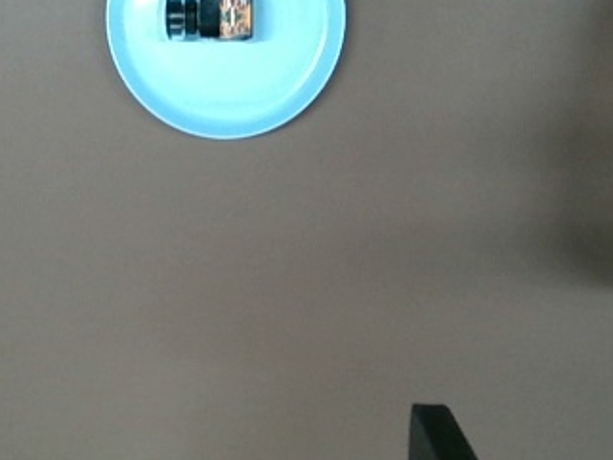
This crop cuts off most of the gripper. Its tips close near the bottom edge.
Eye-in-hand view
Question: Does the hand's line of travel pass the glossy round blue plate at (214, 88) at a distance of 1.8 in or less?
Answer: nope

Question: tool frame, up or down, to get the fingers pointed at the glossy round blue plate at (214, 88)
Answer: up

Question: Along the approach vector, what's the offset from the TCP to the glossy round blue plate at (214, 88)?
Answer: roughly 43.8 cm

